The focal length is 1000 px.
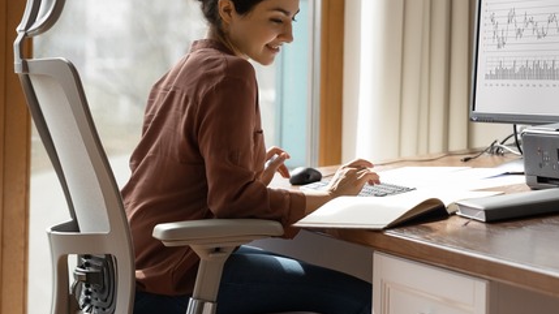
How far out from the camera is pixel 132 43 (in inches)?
104

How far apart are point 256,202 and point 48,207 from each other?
1091 mm

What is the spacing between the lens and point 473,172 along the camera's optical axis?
217 centimetres

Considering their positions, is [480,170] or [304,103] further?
[304,103]

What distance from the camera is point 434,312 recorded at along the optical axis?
141 centimetres

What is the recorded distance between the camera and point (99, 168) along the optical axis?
155cm

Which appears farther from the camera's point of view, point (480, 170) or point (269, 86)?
point (269, 86)

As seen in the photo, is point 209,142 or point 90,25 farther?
point 90,25

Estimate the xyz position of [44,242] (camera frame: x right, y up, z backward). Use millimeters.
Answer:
(-589, -215, -2567)

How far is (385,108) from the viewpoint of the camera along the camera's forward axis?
9.48 feet

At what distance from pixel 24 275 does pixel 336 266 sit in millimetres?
798

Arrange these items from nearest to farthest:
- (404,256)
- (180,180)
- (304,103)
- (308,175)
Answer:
(404,256) < (180,180) < (308,175) < (304,103)

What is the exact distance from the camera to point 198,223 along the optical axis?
1.52 metres

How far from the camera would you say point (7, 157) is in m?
2.44

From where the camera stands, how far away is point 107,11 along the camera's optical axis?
259cm

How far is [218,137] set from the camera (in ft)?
5.38

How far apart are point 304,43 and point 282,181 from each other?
2.87 ft

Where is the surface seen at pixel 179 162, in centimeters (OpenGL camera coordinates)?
(-17, -1, -171)

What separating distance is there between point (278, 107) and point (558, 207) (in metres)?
1.51

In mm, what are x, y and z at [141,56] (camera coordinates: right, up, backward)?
(-365, 266, -2665)

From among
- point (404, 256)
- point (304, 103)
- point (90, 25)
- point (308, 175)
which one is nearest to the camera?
point (404, 256)

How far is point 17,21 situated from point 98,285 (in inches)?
39.3

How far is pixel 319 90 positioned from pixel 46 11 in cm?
150
